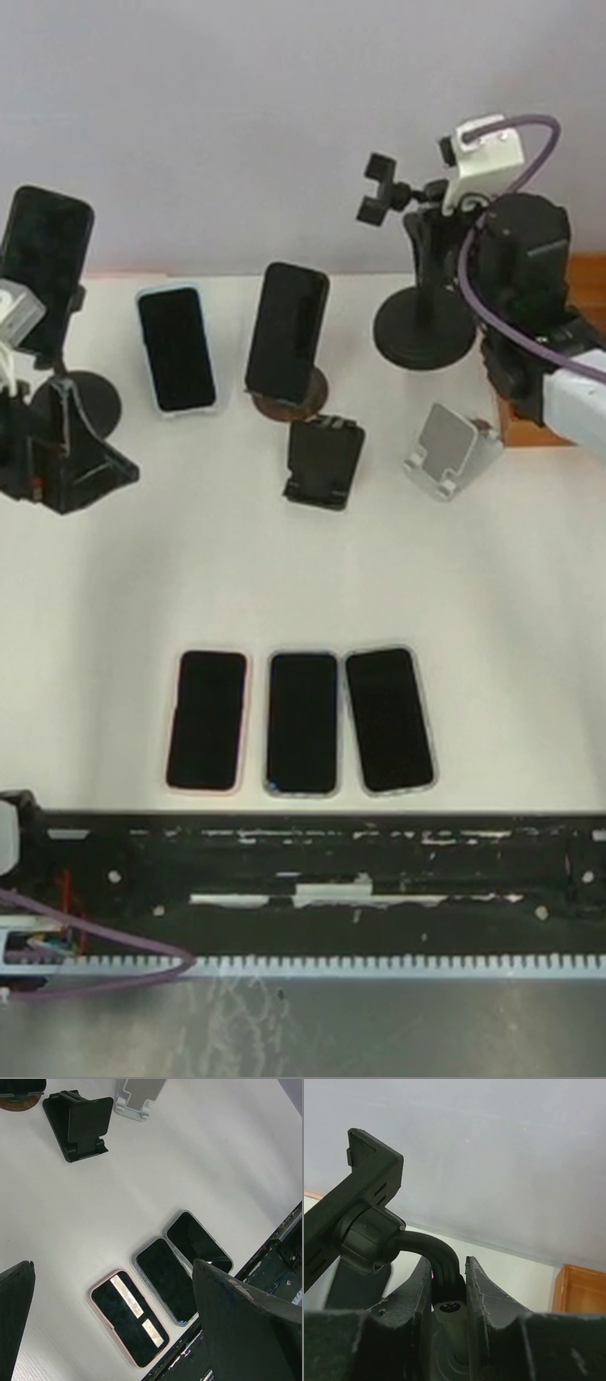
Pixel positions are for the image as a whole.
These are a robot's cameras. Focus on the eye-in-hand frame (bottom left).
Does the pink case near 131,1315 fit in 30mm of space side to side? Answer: No.
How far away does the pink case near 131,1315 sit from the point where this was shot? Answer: 430mm.
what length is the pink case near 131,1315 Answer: 144mm.
